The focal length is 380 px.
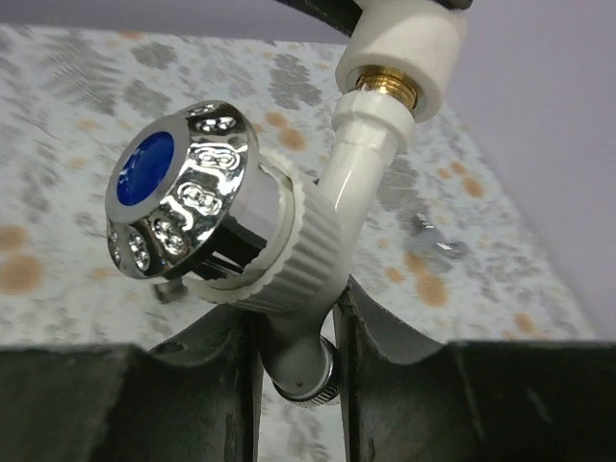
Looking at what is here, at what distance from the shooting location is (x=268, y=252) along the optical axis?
0.087 metres

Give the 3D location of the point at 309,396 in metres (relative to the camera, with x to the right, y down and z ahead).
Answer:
(0.001, 0.052, 0.119)

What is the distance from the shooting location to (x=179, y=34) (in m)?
0.614

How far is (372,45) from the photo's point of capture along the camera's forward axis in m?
0.116

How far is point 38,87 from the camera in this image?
1.476 feet

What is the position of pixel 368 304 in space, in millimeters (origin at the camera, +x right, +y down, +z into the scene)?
(17, 20, 104)

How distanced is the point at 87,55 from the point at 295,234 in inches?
21.75

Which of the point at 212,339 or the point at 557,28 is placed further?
the point at 557,28

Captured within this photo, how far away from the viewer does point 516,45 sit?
57.5 centimetres

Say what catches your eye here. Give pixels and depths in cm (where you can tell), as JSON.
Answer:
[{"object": "water faucet", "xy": [318, 212]}, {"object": "white pipe fitting", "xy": [404, 48], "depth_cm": 11.3}]

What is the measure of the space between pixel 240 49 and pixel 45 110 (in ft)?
0.966

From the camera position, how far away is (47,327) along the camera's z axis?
1.097 feet

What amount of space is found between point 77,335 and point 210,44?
1.501 feet

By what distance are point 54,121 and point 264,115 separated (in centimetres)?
26.0

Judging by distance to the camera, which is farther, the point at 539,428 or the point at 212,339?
the point at 212,339

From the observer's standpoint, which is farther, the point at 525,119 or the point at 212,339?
the point at 525,119

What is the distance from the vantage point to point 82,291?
35.8cm

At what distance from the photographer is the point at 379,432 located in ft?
0.214
